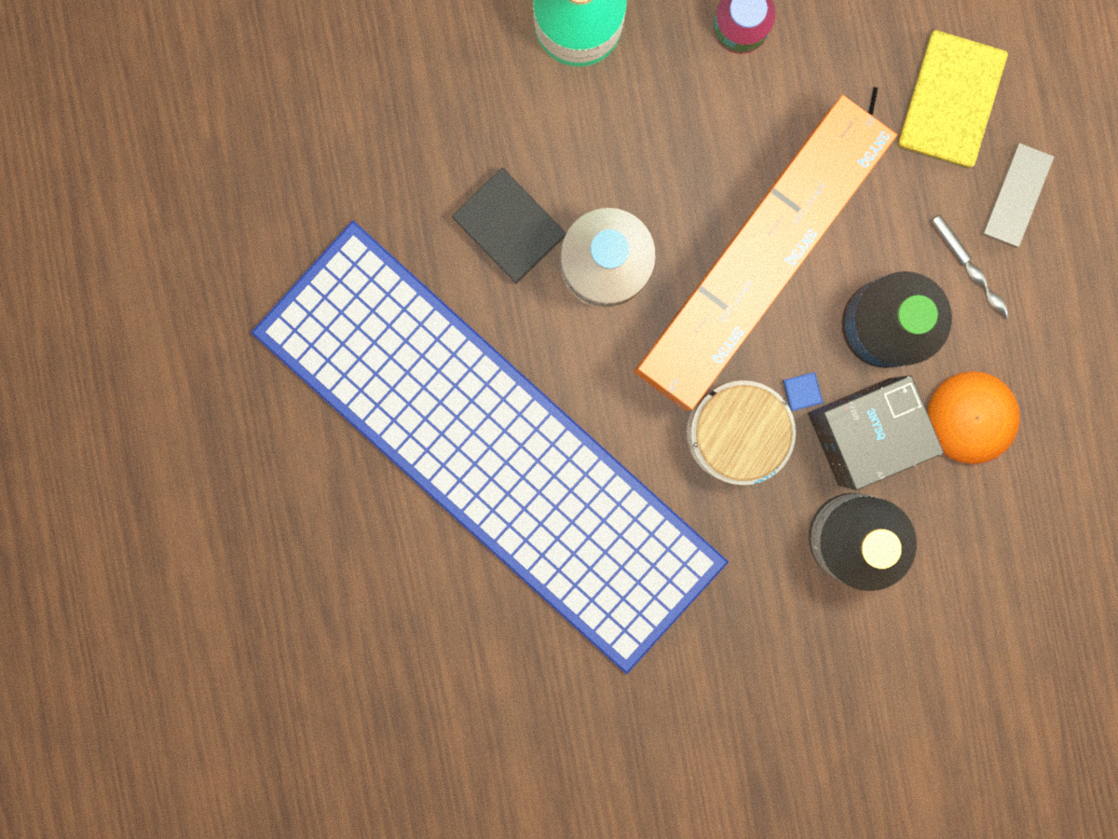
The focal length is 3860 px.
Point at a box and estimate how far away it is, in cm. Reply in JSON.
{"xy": [509, 225], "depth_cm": 326.5}
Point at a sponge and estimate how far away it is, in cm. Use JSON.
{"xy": [952, 99], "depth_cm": 328.0}
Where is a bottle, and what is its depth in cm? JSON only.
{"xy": [863, 541], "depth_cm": 301.8}
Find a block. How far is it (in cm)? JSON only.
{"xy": [802, 391], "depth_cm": 328.2}
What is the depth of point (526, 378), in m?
3.30
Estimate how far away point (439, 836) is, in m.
3.31
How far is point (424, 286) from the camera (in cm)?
329.6
